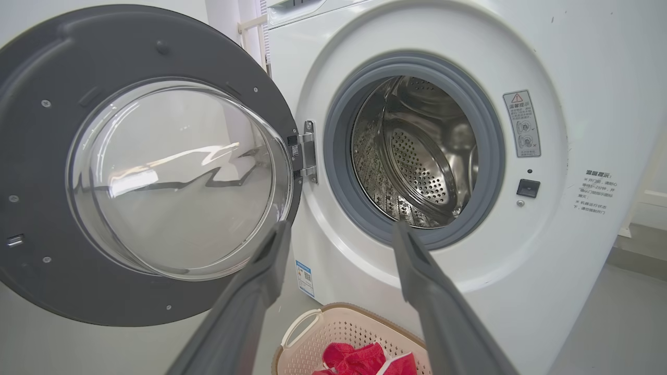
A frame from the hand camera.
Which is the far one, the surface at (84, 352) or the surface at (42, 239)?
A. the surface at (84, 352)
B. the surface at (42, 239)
A.
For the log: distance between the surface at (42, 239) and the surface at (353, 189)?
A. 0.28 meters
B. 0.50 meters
B.
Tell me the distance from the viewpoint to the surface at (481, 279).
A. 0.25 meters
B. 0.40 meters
B.
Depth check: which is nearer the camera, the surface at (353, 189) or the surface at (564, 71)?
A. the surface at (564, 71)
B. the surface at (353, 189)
A.
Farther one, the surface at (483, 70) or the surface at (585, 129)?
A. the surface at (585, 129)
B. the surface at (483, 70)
B.
